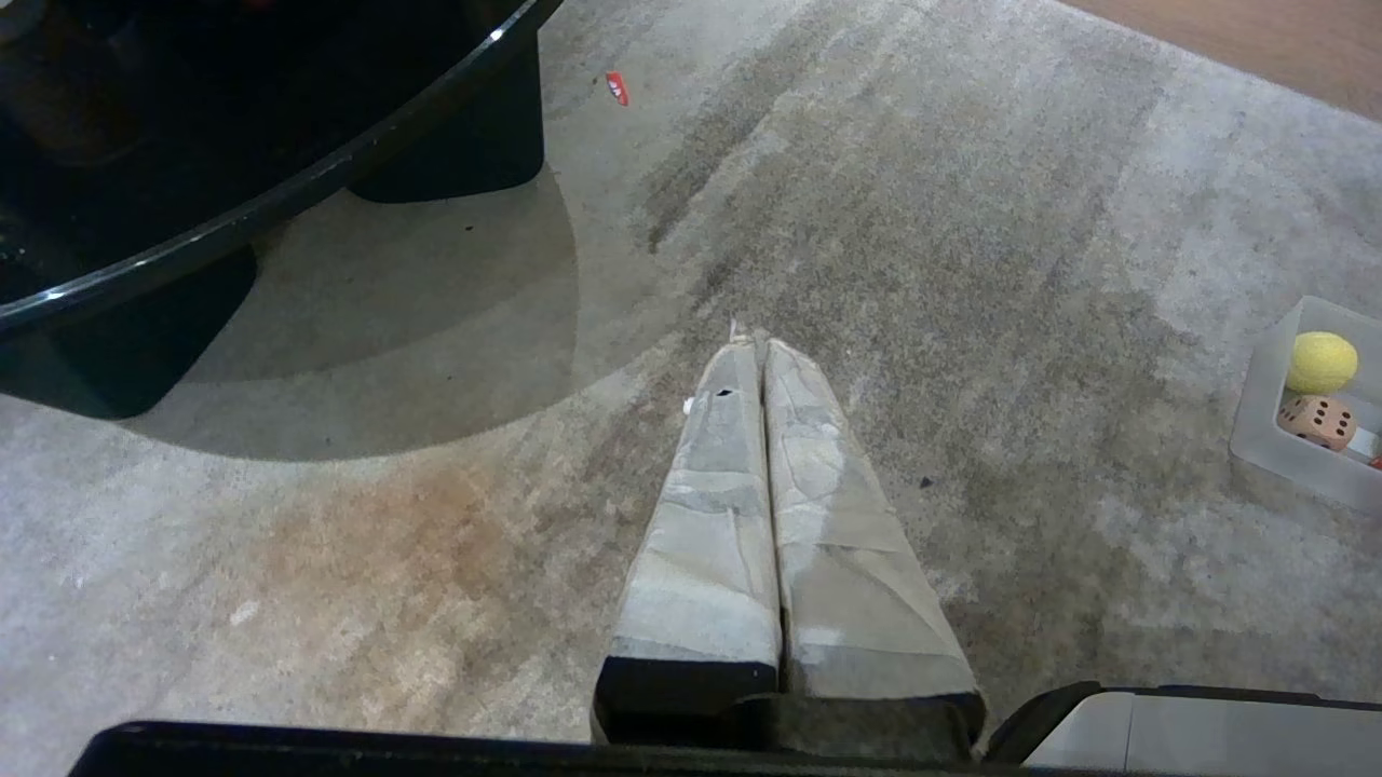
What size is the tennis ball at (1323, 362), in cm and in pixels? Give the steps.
Actual size ~ 6.4 cm
Edges: (1317, 394), (1330, 333)
Size in pixels = sqrt((1330 - 1317)**2 + (394 - 333)**2) = 62 px
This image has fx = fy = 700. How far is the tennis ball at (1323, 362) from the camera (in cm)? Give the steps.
Distance from the camera = focal length * actual size / size in pixels = 700 * 6.4 / 62 = 72.3 cm
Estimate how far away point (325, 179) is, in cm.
34.3
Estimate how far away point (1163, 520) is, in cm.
70.2
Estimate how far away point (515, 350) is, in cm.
79.3
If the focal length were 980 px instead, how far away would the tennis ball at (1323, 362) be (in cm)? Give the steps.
Distance from the camera = focal length * actual size / size in pixels = 980 * 6.4 / 62 = 101.2 cm
